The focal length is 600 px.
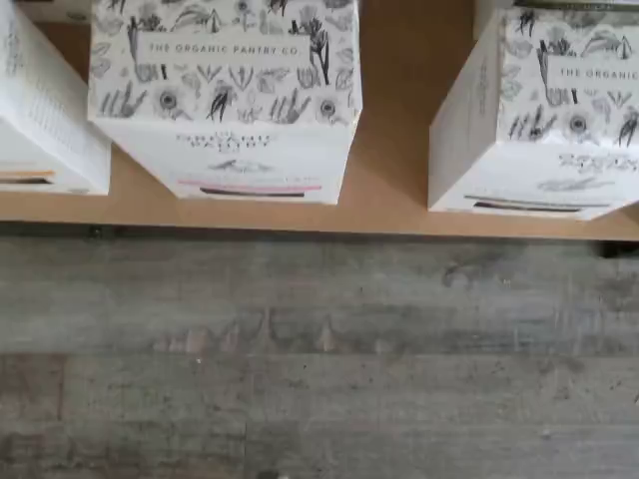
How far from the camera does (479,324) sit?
0.514 m

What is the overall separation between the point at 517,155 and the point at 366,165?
7.02 inches

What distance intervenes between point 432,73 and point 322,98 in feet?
0.726

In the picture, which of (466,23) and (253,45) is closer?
(253,45)

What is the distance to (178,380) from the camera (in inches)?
19.68

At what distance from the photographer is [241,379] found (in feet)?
1.645

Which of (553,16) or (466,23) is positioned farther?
(466,23)

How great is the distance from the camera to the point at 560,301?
0.519m

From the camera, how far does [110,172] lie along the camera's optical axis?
0.449 m

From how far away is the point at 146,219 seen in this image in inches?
17.69

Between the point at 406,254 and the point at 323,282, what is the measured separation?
3.00 inches

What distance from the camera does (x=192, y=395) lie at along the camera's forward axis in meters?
0.498

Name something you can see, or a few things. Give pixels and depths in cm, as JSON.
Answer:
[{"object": "pink strip", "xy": [252, 189], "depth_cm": 39.4}]

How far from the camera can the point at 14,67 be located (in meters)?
0.302

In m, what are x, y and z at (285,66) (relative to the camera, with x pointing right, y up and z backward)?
(-0.019, 0.083, -0.271)

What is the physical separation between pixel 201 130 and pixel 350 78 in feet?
0.238

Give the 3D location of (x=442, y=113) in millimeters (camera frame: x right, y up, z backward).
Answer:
(77, 92, -406)

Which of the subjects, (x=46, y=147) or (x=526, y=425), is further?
(x=526, y=425)
